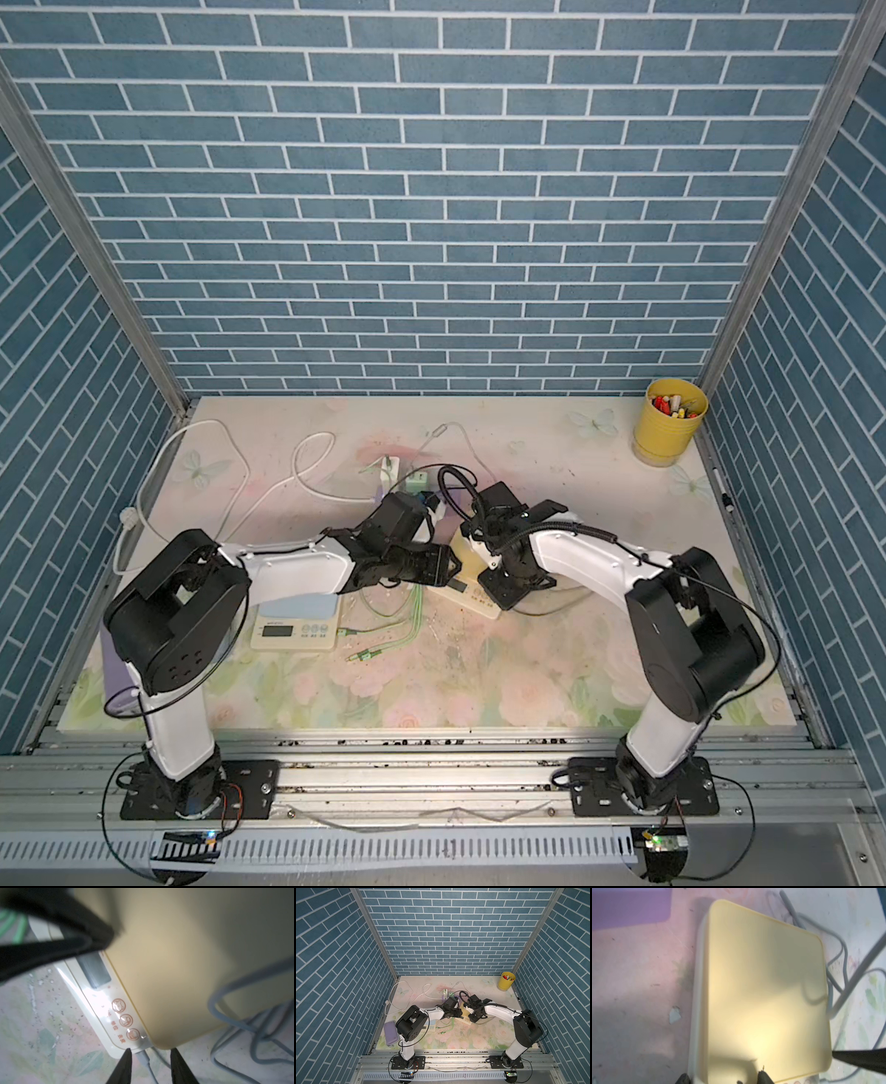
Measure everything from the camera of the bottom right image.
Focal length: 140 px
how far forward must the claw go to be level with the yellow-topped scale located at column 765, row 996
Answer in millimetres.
about 35 mm

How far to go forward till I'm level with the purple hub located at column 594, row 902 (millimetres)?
about 25 mm

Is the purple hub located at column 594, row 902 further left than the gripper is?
yes

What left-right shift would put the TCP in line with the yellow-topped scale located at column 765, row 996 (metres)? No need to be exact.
right by 0.03 m

